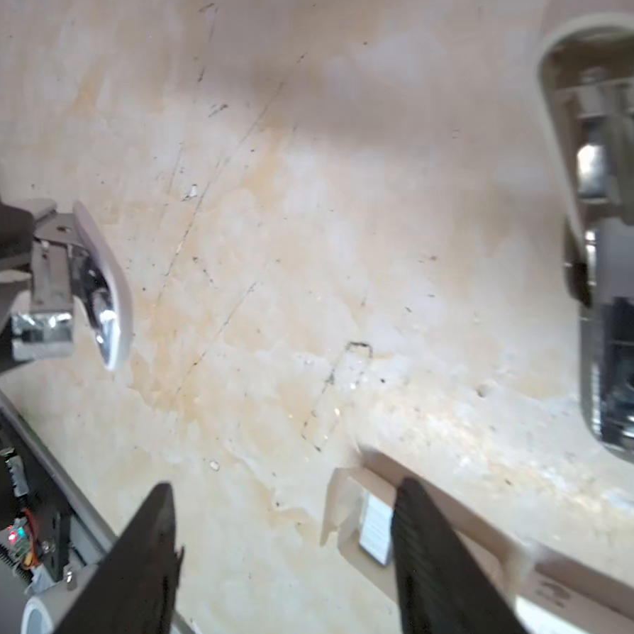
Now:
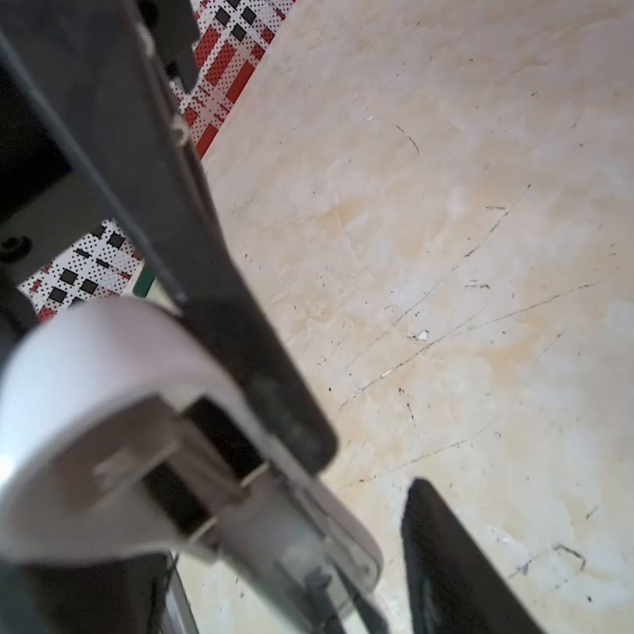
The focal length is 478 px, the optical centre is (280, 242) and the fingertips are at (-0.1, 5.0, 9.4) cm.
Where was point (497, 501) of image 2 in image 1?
[295, 326]
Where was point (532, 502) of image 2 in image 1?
[319, 313]
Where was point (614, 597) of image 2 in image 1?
[399, 369]
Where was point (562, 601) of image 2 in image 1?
[365, 393]
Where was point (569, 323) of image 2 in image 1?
[298, 109]
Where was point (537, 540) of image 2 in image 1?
[333, 347]
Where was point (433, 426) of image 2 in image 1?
[229, 280]
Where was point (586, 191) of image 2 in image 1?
out of view
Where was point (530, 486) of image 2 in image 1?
[314, 298]
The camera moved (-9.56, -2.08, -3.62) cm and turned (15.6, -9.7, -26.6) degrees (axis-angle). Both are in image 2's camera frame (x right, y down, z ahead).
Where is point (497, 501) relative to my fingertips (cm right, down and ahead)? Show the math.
Match in image 1: (295, 326)
Lens distortion: small
With the camera's turn undone = (295, 326) rotated by (-15.6, 9.7, 26.6) degrees = (304, 485)
Parallax in x = 304 - 497 = -193 px
Pixels from centre = 304 - 280 = 24 px
Depth = (focal length * move right - pixels from centre * move ahead) / parallax = (478 * (-9.56) - 24 * (-3.62)) / (-193) = (-4569.68 - (-86.88)) / (-193) = -4482.8 / (-193) = 23.2 cm
Right of the camera ≈ 10.5 cm
Down from the camera ≈ 11.8 cm
From the fingertips = (right, down, depth) - fingertips = (10.5, 11.8, 23.2) - (-0.1, 5.0, 9.4) = (10.6, 6.8, 13.8) cm
Between the fingers? no
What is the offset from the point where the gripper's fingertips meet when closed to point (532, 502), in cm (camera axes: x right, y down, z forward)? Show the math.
Match in image 1: (319, 313)
Lens distortion: small
With the camera's turn undone = (319, 313) rotated by (-15.6, 9.7, 26.6) degrees = (334, 485)
Parallax in x = 334 - 532 = -198 px
Pixels from centre = 334 - 280 = 54 px
Depth = (focal length * move right - pixels from centre * move ahead) / parallax = (478 * (-9.56) - 54 * (-3.62)) / (-198) = (-4569.68 - (-195.48)) / (-198) = -4374.2 / (-198) = 22.1 cm
Right of the camera ≈ 11.7 cm
Down from the camera ≈ 11.3 cm
From the fingertips = (right, down, depth) - fingertips = (11.7, 11.3, 22.1) - (-0.1, 5.0, 9.4) = (11.8, 6.3, 12.7) cm
Between the fingers? no
